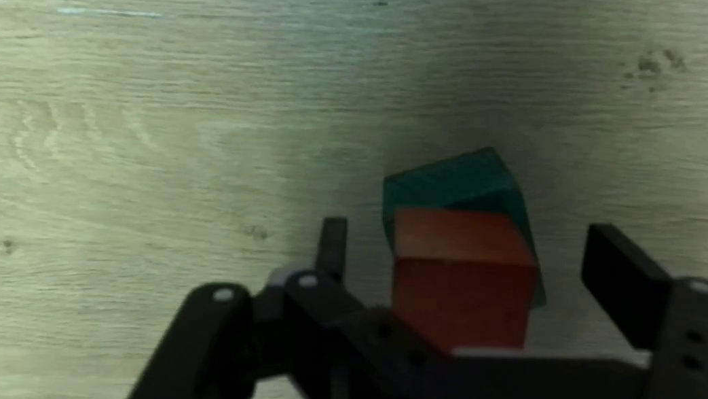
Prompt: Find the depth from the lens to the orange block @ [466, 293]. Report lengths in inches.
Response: Approximately 5.8 inches.

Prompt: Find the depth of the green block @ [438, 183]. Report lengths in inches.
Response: Approximately 7.7 inches.

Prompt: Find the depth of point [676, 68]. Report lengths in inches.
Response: Approximately 8.0 inches.

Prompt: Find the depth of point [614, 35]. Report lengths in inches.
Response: Approximately 7.9 inches.

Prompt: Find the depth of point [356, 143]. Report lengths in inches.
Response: Approximately 8.8 inches.

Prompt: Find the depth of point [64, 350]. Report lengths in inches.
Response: Approximately 10.9 inches.

